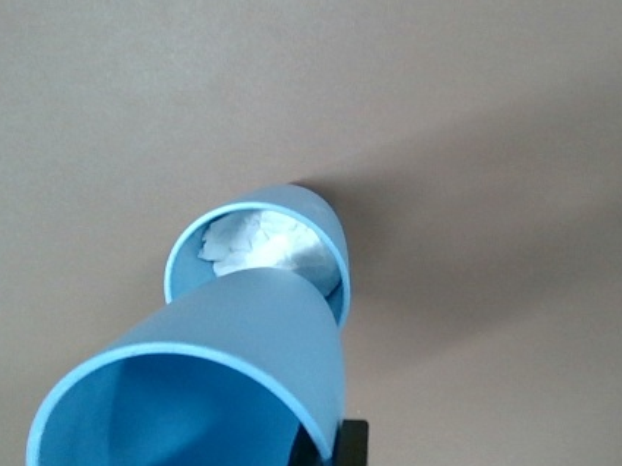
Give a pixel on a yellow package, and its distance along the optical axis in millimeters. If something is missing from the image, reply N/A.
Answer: N/A
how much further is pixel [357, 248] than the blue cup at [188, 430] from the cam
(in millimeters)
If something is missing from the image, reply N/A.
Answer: How much farther pixel [357, 248] is than the blue cup at [188, 430] from the camera: 139 millimeters.
